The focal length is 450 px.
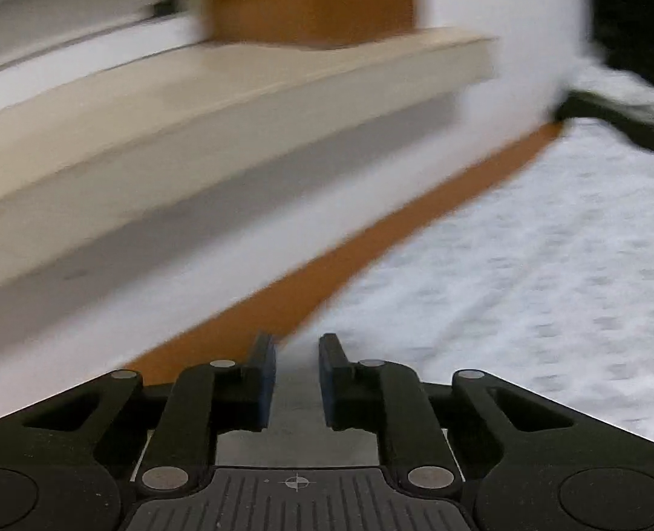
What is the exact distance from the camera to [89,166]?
115 mm

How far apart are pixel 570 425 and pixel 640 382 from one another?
13.7 centimetres

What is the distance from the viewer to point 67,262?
0.521 feet

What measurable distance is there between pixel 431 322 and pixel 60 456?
0.171 meters

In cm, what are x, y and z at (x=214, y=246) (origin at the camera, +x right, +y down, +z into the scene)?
(-5.3, -0.9, 20.6)

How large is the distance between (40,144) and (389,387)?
5.23 inches

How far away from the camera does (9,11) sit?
0.157m

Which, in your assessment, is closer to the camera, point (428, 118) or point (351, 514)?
point (351, 514)

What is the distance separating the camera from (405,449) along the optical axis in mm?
69

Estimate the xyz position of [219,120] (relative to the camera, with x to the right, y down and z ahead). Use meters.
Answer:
(-0.035, -0.047, 0.139)

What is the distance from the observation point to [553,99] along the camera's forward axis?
418 millimetres

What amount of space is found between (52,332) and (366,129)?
191 millimetres

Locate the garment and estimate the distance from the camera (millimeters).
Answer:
[559,257], 236 millimeters

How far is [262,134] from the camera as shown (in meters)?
0.153

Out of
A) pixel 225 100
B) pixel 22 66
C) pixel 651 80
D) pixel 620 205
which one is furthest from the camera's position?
pixel 651 80

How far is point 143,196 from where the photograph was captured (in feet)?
0.428

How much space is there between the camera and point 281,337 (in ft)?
0.695

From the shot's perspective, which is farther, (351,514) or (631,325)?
(631,325)
